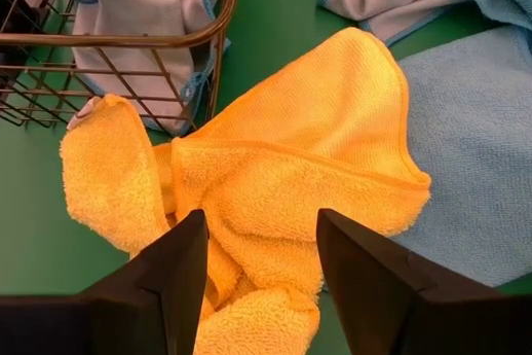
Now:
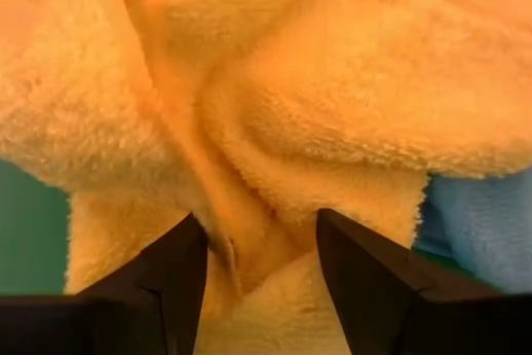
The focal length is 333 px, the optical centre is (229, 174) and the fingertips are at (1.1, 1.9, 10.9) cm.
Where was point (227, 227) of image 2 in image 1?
[213, 275]
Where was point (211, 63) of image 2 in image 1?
[205, 187]
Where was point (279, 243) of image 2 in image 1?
[245, 286]
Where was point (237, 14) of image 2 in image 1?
[214, 169]
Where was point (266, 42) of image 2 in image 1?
[231, 178]
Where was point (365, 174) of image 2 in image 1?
[286, 245]
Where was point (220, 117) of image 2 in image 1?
[210, 214]
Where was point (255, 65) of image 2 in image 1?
[226, 188]
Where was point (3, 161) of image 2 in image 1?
[100, 235]
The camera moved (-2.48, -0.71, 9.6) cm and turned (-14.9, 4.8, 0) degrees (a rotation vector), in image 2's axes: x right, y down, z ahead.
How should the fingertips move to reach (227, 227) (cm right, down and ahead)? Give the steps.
In image 1: (213, 275)
Lens distortion: small
With the camera's turn undone = (213, 275) rotated by (14.9, -4.8, 0) degrees = (186, 186)
Parallax in x = 186 - 227 = -41 px
Pixels from centre = 186 - 229 = -43 px
Depth = (focal length * move right - pixels from centre * move ahead) / parallax = (333 * (-2.48) - (-43) * 9.6) / (-41) = (-825.84 - (-412.8)) / (-41) = -413.04 / (-41) = 10.1 cm
Right of the camera = (x - centre x) * depth / focal length = (227 - 229) * 10.1 / 333 = -0.1 cm
Down from the camera = (y - centre y) * depth / focal length = (227 - 174) * 10.1 / 333 = 1.6 cm
From the fingertips = (right, down, depth) - fingertips = (-0.1, 1.6, 10.1) - (1.1, 1.9, 10.9) = (-1.2, -0.3, -0.8) cm
If I closed now, would that point be between the fingertips? yes
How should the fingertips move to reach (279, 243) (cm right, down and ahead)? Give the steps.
In image 1: (245, 286)
Lens distortion: small
With the camera's turn undone = (245, 286) rotated by (14.9, -4.8, 0) degrees = (217, 195)
Parallax in x = 217 - 279 = -62 px
Pixels from centre = 217 - 229 = -12 px
Depth = (focal length * move right - pixels from centre * move ahead) / parallax = (333 * (-2.48) - (-12) * 9.6) / (-62) = (-825.84 - (-115.2)) / (-62) = -710.64 / (-62) = 11.5 cm
Right of the camera = (x - centre x) * depth / focal length = (279 - 229) * 11.5 / 333 = 1.7 cm
Down from the camera = (y - centre y) * depth / focal length = (243 - 174) * 11.5 / 333 = 2.4 cm
From the fingertips = (right, down, depth) - fingertips = (1.7, 2.4, 11.5) - (1.1, 1.9, 10.9) = (0.6, 0.5, 0.6) cm
If I closed now, would that point be between the fingertips? yes
